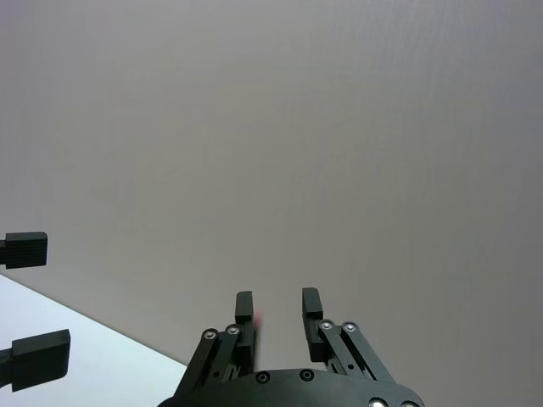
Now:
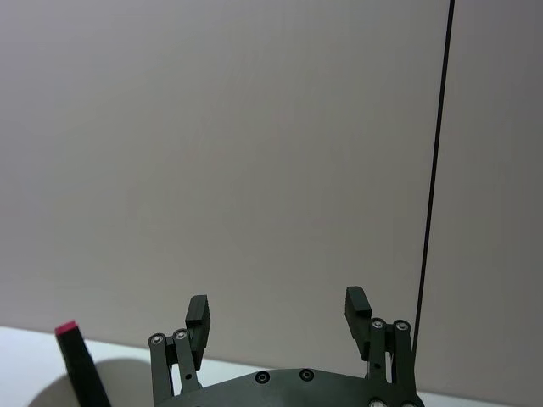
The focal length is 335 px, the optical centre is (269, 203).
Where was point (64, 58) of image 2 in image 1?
[218, 40]
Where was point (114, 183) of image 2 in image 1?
[233, 184]
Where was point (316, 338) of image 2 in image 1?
out of view
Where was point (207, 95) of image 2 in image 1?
[377, 106]
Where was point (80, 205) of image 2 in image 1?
[186, 200]
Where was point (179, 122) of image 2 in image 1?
[332, 131]
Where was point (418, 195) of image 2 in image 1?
out of view
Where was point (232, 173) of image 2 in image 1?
[384, 203]
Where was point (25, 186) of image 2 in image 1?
[133, 166]
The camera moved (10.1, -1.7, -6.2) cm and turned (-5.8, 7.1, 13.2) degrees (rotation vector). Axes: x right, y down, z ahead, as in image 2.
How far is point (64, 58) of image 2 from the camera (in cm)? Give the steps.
In image 1: (218, 40)
Lens distortion: small
With the camera's turn undone = (218, 40) rotated by (5.8, -7.1, -13.2) degrees = (127, 12)
Disparity in x = 127 - 64 = 63 px
Pixels from centre = 127 - 269 = -142 px
Depth = (focal length * move right - pixels from centre * move ahead) / disparity = (335 * 10.1 - (-142) * (-6.2)) / 63 = (3383.5 - 880.4) / 63 = 2503.1 / 63 = 39.7 cm
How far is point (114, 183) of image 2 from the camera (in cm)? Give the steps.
In image 1: (233, 184)
Lens distortion: small
With the camera's turn undone = (233, 184) rotated by (5.8, -7.1, -13.2) degrees = (182, 163)
Disparity in x = 182 - 114 = 68 px
Pixels from centre = 182 - 269 = -87 px
Depth = (focal length * move right - pixels from centre * move ahead) / disparity = (335 * 10.1 - (-87) * (-6.2)) / 68 = (3383.5 - 539.4) / 68 = 2844.1 / 68 = 41.8 cm
